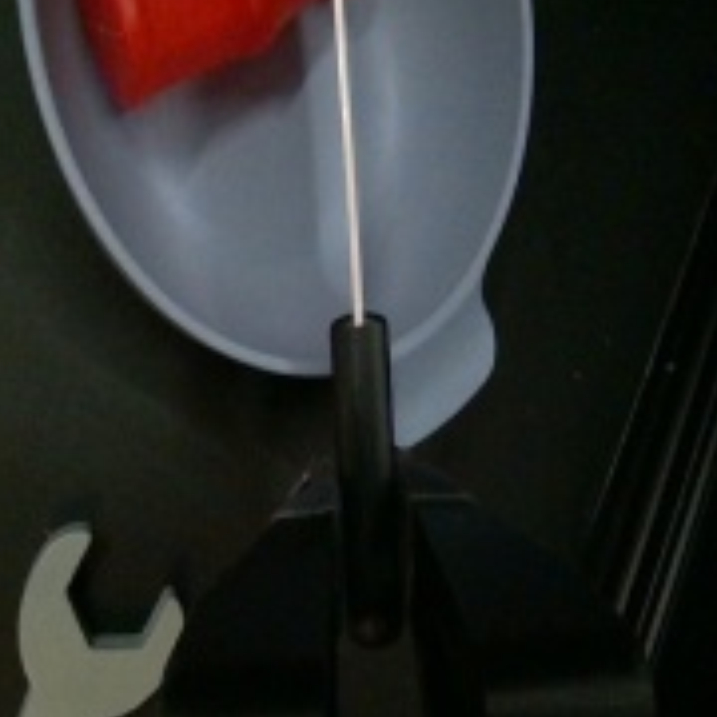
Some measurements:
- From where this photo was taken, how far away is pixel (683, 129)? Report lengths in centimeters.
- 25.8 cm.
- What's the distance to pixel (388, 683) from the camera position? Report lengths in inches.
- 8.3 in.
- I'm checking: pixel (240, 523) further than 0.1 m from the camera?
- Yep.
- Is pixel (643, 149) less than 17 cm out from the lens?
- Nope.
